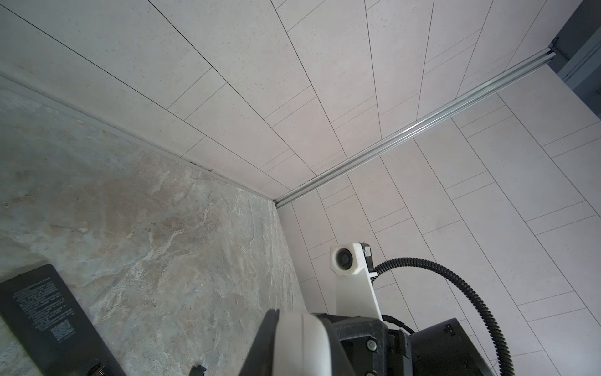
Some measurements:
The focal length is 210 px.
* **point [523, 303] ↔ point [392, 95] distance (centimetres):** 62.0
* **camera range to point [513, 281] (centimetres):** 57.0
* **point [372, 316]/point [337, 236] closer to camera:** point [372, 316]
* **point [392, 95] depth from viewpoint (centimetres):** 57.5
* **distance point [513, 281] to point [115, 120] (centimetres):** 100.8
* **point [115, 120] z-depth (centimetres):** 38.6
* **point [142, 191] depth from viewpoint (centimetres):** 36.8
